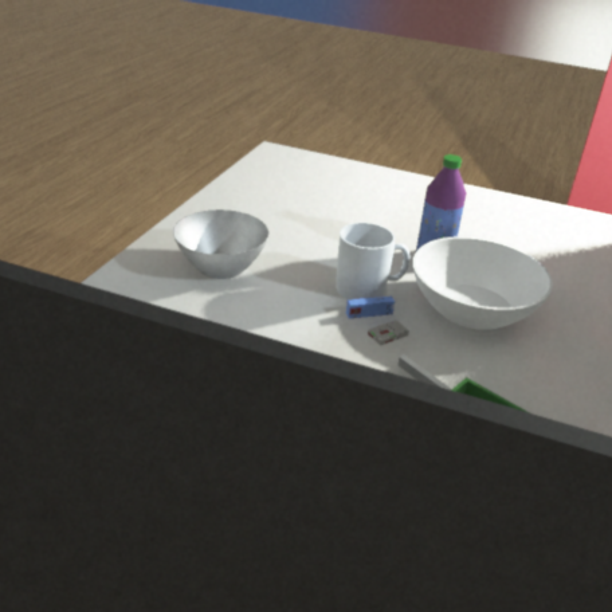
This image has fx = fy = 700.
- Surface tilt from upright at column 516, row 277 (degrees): 36°
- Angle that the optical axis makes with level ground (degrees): 34°
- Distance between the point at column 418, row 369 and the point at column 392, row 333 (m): 0.095 m
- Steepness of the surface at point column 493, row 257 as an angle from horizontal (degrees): 62°
